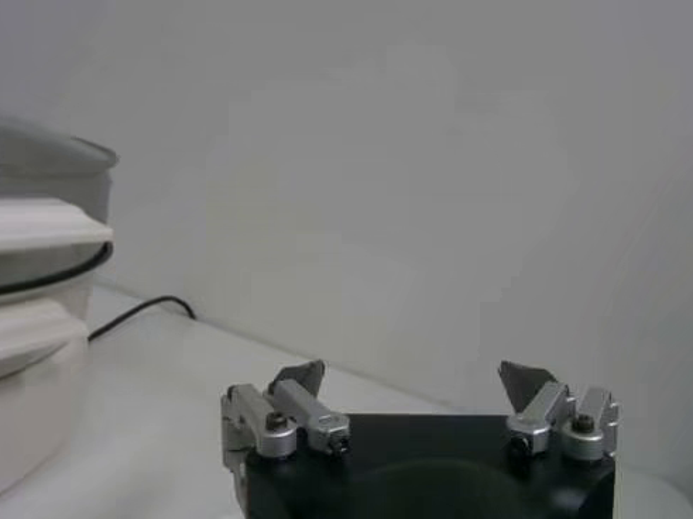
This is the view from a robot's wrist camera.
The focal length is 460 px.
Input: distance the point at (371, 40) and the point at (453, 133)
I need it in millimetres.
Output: 139 mm.
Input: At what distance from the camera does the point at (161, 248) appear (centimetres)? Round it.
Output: 65 cm.
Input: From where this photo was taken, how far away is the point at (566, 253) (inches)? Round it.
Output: 18 in.
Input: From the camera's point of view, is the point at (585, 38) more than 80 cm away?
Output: No.
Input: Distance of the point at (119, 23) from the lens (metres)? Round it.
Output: 0.63 m.
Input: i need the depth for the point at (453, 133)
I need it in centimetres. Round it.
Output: 49 cm.
